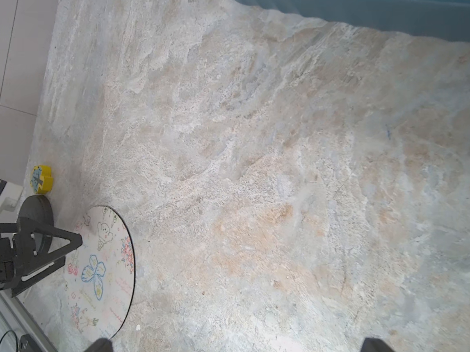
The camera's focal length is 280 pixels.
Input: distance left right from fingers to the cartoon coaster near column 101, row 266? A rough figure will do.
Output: Left: 0.20 m
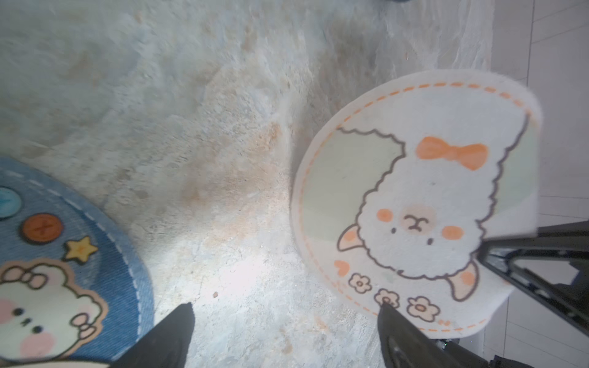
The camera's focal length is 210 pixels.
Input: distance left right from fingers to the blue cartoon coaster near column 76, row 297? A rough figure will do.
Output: Left: 0.11 m
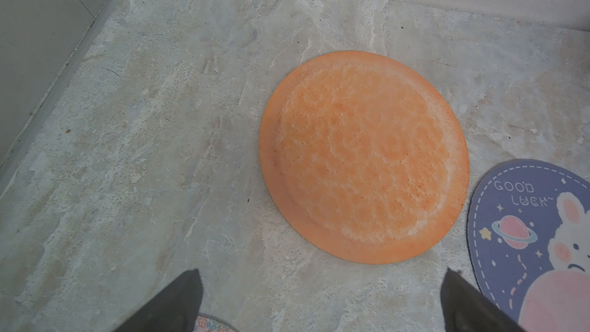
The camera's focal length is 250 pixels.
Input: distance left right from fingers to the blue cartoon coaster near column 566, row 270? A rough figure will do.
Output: Right: 0.22 m
